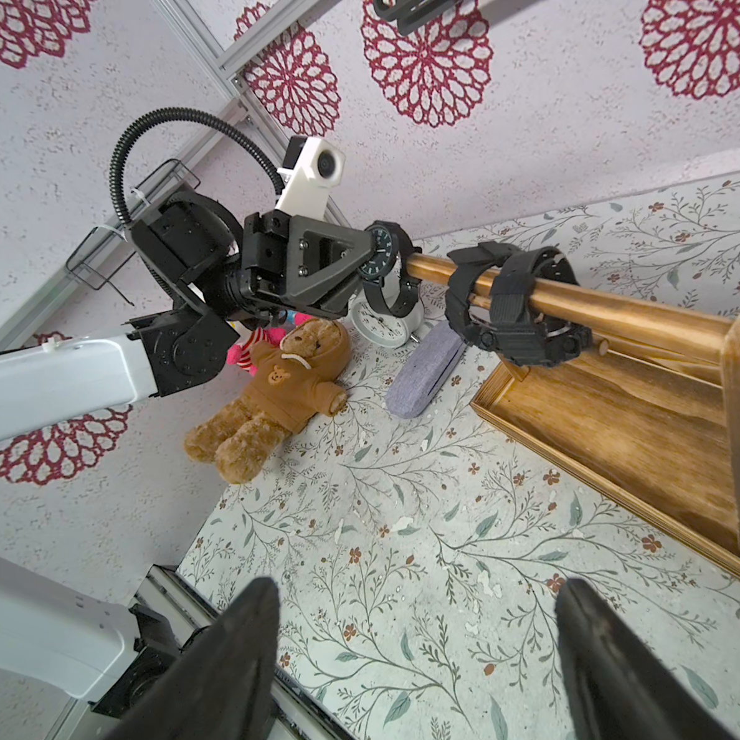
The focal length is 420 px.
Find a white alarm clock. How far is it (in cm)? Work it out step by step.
Pixel: (387, 331)
Edges: (351, 321), (421, 324)
Apparent span = √((421 − 351)² + (324 − 321)²) = 70 px
True span ≈ 11.7 cm
Distance from the camera = focal length × true span / apparent span = 420 × 11.7 / 70 = 70.2 cm
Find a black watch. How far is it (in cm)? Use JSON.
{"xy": [392, 242], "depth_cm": 31.8}
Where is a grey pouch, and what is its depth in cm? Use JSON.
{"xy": [425, 372], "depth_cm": 58.1}
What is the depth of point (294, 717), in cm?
43.0
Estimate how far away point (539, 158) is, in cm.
67.1
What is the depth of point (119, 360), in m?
0.334
